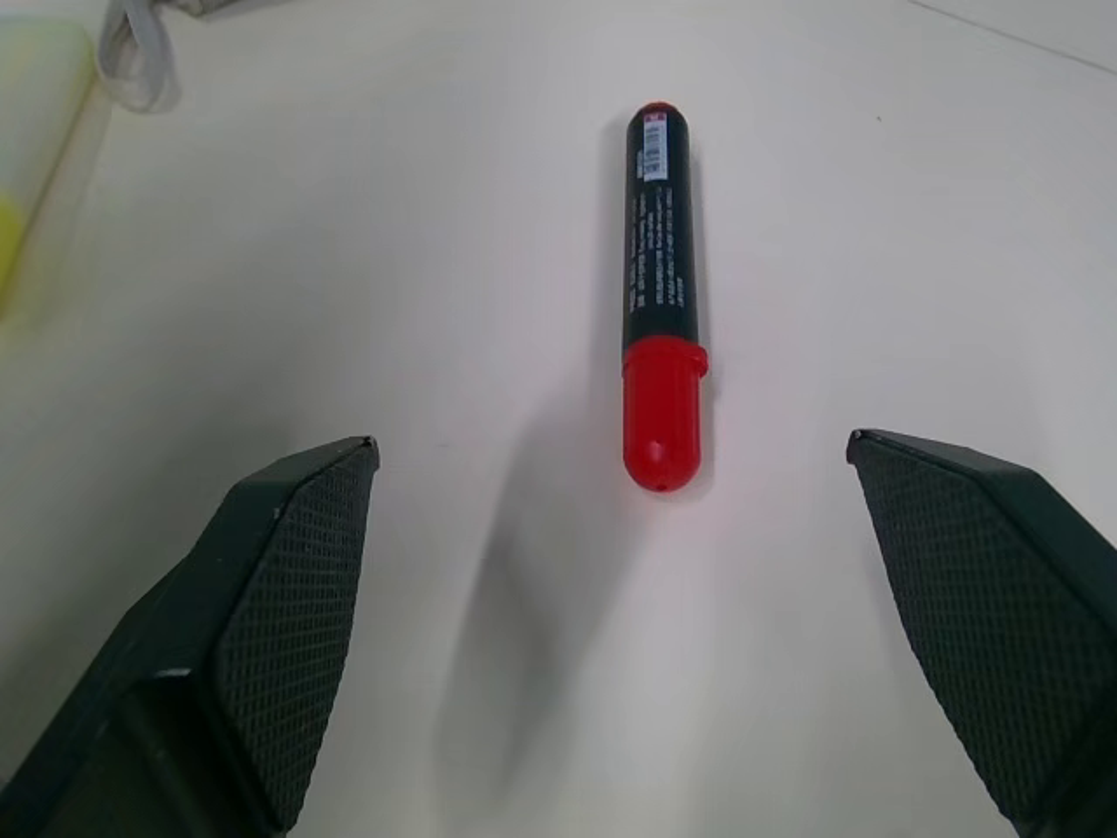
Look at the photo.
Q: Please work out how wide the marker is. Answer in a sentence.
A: It's about 0.016 m across.
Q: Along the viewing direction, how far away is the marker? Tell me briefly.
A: Depth: 0.147 m.
